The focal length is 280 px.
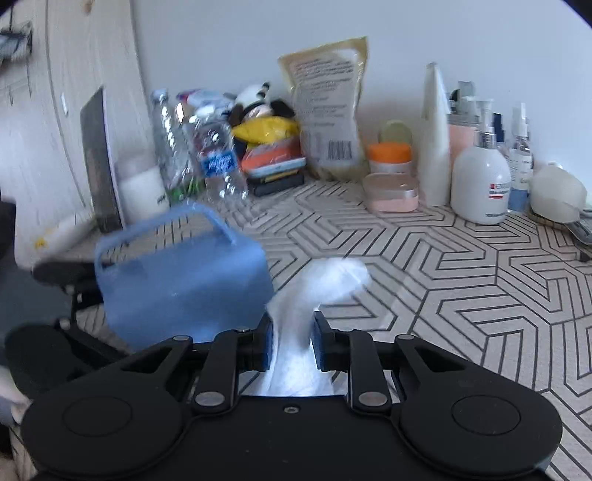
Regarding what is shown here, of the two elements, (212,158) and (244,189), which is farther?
(244,189)

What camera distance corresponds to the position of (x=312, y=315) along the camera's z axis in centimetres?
12.8

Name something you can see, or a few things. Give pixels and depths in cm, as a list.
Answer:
- white cloth [318,289]: 13.2 cm

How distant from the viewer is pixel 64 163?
68.3cm

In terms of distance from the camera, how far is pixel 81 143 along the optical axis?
71.1 centimetres

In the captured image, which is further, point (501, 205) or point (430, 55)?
point (430, 55)

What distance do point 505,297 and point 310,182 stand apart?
34.8cm

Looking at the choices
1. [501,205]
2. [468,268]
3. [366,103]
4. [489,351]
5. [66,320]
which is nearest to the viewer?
[66,320]

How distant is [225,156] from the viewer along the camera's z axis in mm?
389

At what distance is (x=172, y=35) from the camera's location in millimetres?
621

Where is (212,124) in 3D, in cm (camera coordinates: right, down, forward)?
(-12.1, -20.1, 37.0)

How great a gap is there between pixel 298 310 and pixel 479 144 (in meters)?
0.281

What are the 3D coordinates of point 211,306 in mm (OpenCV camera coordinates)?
(-50, 30, 163)

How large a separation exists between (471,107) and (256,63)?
0.500m

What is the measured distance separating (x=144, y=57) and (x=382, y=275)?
1144mm

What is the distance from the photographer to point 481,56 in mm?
266

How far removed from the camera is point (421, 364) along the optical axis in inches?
2.66

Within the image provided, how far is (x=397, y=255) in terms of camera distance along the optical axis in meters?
0.247
